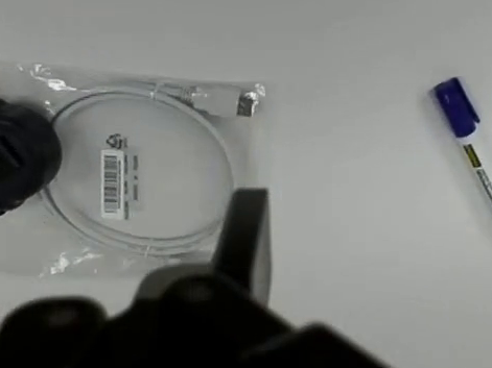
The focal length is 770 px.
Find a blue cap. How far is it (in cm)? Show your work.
Position in the image: (450, 97)
Opposite edges: (444, 82), (470, 133)
Size in the image = √((470 − 444)² + (133 − 82)²) = 57 px
True size ≈ 4.0 cm
Distance from the camera = focal length × true size ÷ size in the image = 770 × 4.0 ÷ 57 = 54.0 cm
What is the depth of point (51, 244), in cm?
54.5
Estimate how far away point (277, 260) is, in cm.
56.3
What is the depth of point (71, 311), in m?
0.11
